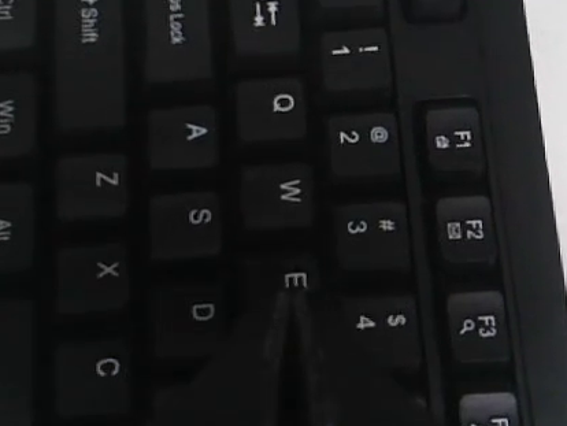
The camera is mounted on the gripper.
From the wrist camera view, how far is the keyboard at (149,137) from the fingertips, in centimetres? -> 5.6
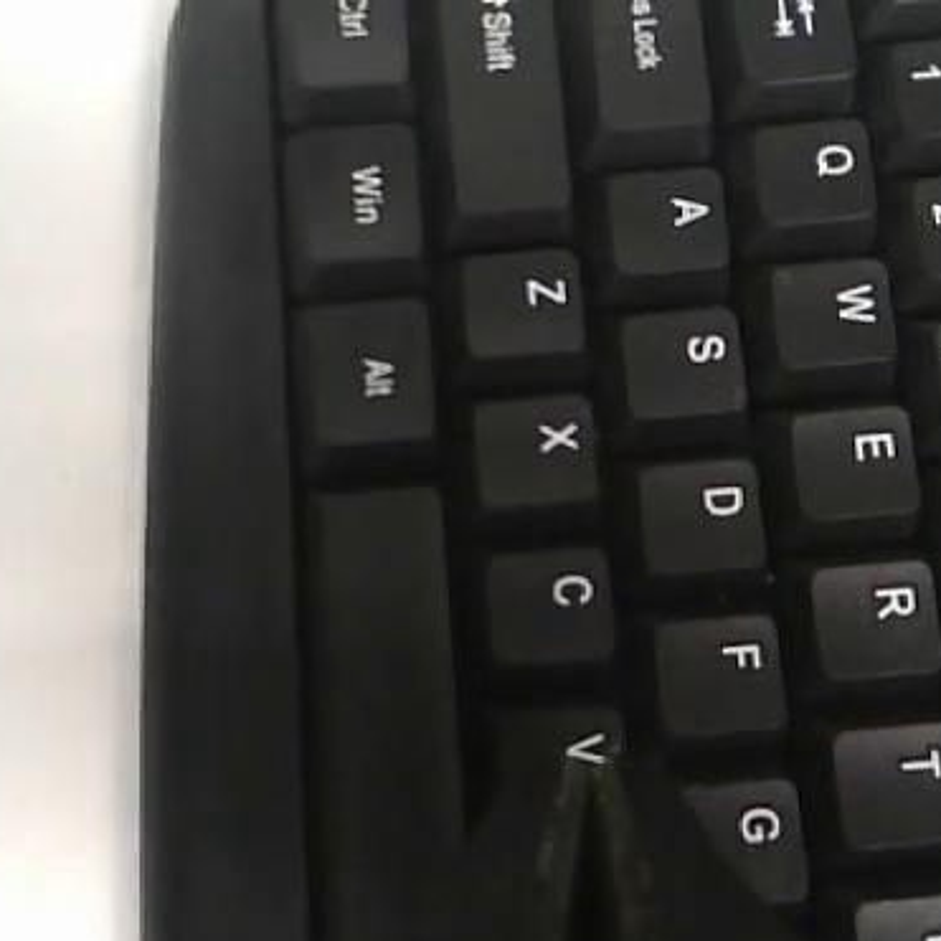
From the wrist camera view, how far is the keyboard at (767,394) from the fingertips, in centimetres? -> 6.7
